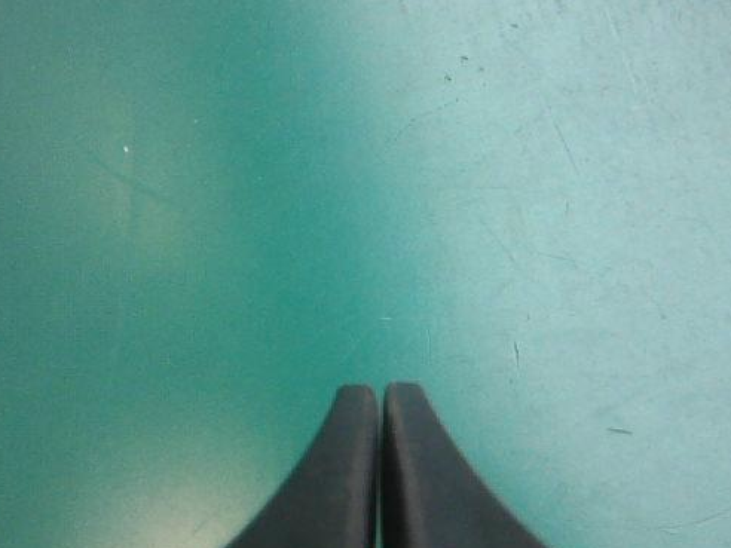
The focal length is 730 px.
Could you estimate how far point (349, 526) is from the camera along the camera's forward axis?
0.256 feet

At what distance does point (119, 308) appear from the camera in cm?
36.3

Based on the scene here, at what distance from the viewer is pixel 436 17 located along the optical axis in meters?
0.383

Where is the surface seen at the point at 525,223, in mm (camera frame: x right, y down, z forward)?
(75, -24, 341)

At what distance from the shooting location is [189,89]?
0.395 meters

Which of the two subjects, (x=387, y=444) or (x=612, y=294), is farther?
(x=612, y=294)

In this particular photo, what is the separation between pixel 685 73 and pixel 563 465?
0.194m

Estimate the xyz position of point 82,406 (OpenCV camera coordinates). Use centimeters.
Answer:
(-13.2, 6.2, 35.2)

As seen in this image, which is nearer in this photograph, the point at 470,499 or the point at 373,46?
the point at 470,499

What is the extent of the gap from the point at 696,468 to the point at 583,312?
7.6 cm

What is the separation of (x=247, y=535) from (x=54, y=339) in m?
0.320

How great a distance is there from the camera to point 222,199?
0.372m

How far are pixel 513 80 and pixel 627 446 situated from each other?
0.594ft

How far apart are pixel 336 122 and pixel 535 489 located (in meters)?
0.199

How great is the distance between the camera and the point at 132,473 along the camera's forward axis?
33.8 centimetres

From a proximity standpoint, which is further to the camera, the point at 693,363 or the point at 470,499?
the point at 693,363

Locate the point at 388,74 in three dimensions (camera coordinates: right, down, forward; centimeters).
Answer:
(1.2, -10.4, 37.7)

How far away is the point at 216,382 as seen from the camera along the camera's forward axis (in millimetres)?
343

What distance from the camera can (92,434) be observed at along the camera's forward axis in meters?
0.347

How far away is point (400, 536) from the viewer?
8.6cm
